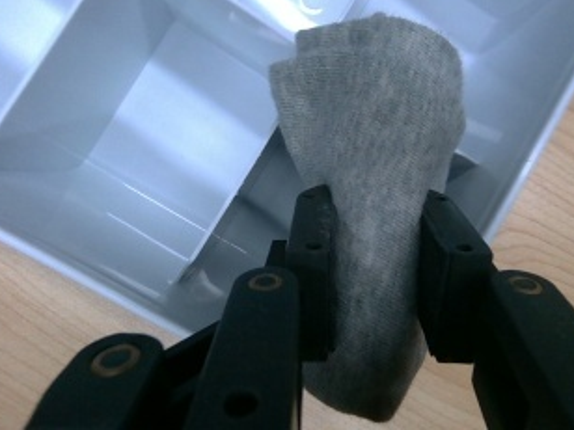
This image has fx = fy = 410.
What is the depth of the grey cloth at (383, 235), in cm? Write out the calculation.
Real size ≈ 8.4 cm
Edge pixels: (360, 21), (402, 398)
Apparent size = √((402 - 360)² + (398 - 21)²) = 379 px
Distance = focal length × real size / apparent size = 410 × 8.4 / 379 = 9.1 cm
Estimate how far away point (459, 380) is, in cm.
18.6
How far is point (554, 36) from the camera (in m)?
0.129
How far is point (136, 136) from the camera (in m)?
0.162
